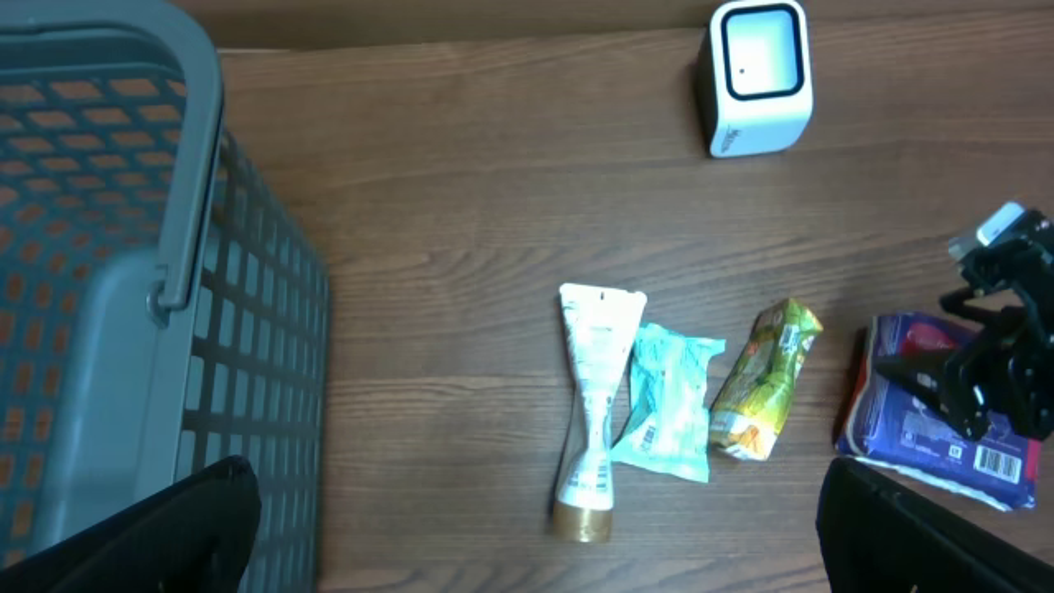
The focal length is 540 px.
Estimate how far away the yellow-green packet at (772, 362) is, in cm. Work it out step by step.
Actual size ≈ 13.5 cm
Edges: (729, 454), (799, 305)
Size in pixels = √((799 − 729)² + (454 − 305)²) = 165 px
Depth = focal length × actual size / size in pixels = 540 × 13.5 / 165 = 44.2 cm
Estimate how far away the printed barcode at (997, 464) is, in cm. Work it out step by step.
Actual size ≈ 3.1 cm
Edges: (976, 457), (1018, 471)
Size in pixels = √((1018 − 976)² + (471 − 457)²) = 44 px
Depth = focal length × actual size / size in pixels = 540 × 3.1 / 44 = 38.0 cm
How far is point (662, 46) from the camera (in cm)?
58.7
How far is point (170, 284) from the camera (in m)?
0.23
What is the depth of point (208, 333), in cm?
27.4
